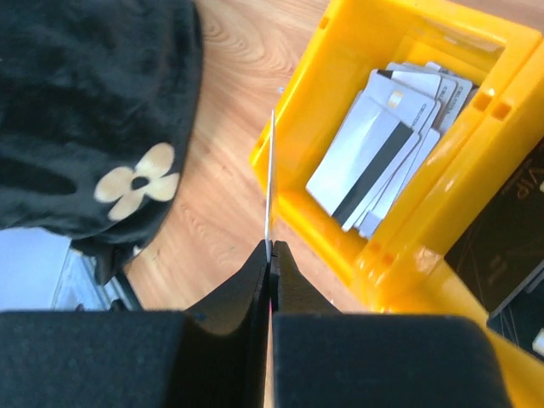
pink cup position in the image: no pink cup in view
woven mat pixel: not in view
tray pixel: (x=306, y=93)
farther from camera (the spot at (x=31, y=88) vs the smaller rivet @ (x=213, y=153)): smaller rivet not visible
